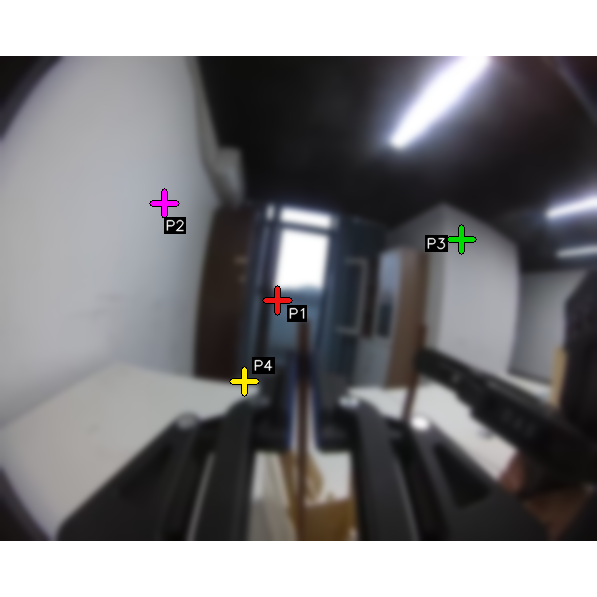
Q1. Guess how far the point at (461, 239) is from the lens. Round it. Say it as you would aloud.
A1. two hundred nine centimetres

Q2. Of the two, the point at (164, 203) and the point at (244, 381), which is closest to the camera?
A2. the point at (164, 203)

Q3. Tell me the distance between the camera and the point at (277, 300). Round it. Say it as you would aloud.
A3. three hundred forty centimetres

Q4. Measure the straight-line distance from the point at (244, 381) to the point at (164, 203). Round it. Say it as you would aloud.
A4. two hundred thirty-two centimetres

